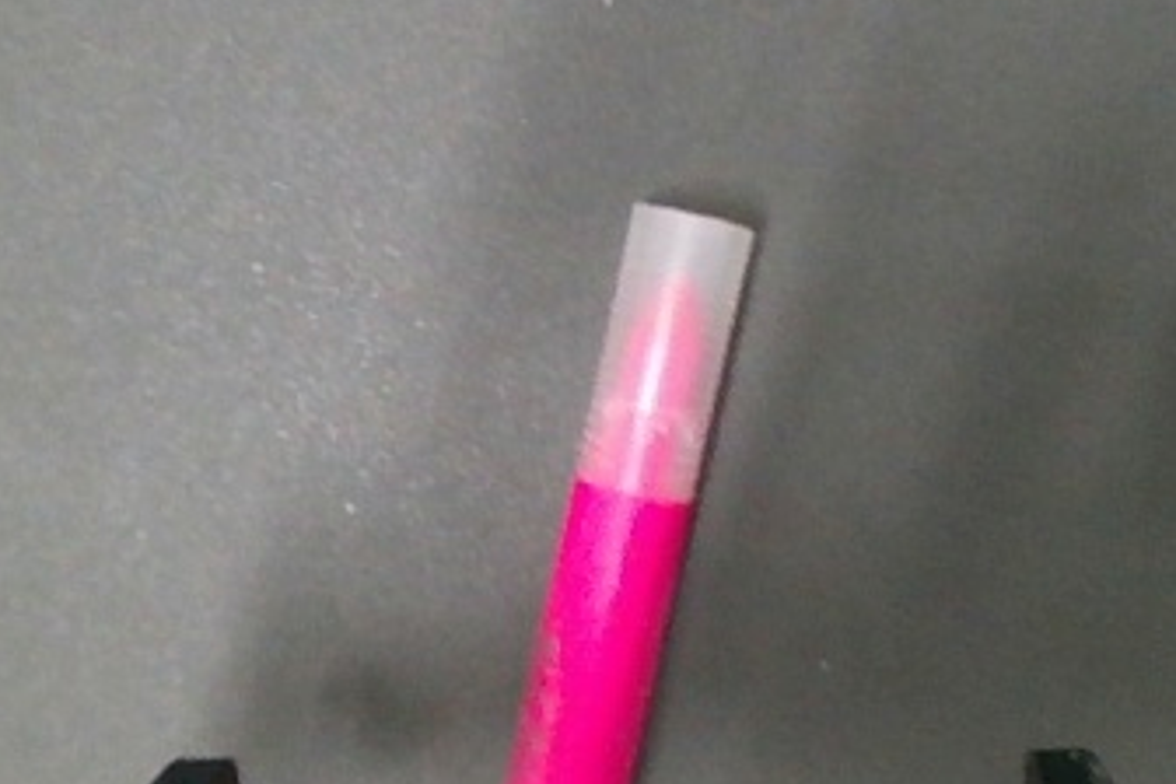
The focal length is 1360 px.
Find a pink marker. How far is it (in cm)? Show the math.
Pixel: (593, 719)
Edge pixels: (531, 676), (654, 703)
Size in the image = √((654 − 531)² + (703 − 676)²) = 126 px
True size ≈ 1.6 cm
Distance from the camera = focal length × true size ÷ size in the image = 1360 × 1.6 ÷ 126 = 17.3 cm
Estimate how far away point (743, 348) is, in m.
0.174
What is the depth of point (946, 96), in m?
0.173
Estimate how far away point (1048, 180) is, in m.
0.174
